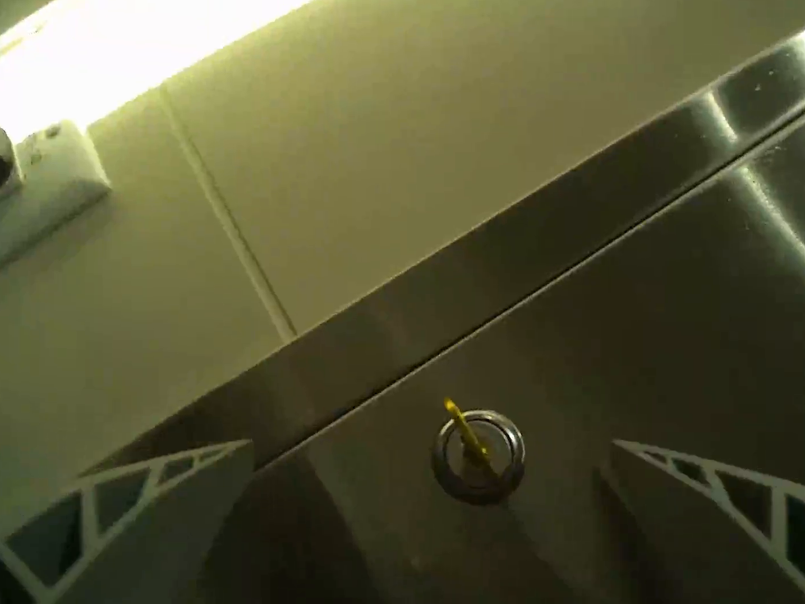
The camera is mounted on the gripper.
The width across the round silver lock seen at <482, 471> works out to 2 cm.
